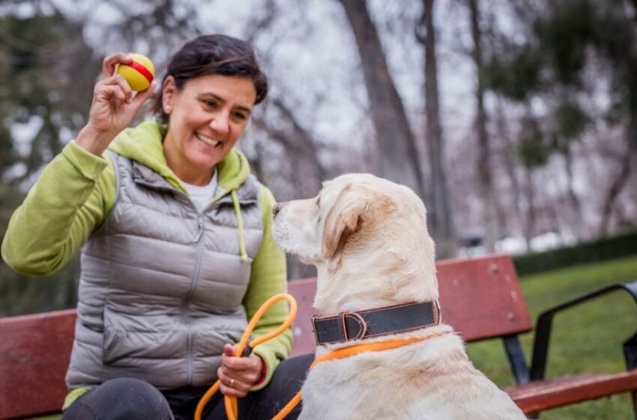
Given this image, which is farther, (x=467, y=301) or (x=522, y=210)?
(x=522, y=210)

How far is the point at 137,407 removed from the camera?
2131 mm

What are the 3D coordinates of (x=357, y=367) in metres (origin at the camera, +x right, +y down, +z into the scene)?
(0.13, 0.52, 2.10)

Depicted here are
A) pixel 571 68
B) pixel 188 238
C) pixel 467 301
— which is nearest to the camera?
pixel 188 238

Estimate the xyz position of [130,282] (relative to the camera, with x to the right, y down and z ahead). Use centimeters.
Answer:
(-78, 30, 261)

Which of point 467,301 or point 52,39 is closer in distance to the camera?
point 467,301

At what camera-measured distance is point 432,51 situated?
12680mm

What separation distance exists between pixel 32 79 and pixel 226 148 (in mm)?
12572

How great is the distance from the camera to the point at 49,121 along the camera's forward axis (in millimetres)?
13234

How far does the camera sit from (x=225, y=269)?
2793mm

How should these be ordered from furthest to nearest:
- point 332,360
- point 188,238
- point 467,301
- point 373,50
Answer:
point 373,50, point 467,301, point 188,238, point 332,360

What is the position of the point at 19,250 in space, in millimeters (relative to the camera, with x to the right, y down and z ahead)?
(-1072, 147, 2271)

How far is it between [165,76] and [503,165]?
109ft

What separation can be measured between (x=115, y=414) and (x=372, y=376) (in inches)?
34.2

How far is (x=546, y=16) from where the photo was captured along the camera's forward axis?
13.2 metres

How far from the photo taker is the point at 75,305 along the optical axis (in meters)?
9.78

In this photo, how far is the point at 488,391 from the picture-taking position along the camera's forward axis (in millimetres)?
2102

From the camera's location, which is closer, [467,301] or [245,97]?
[245,97]

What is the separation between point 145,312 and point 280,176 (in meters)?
9.52

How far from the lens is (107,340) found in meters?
2.53

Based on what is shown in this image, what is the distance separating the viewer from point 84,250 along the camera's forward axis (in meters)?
2.70

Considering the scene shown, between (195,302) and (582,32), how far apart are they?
1234cm

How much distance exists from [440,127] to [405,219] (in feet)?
38.4
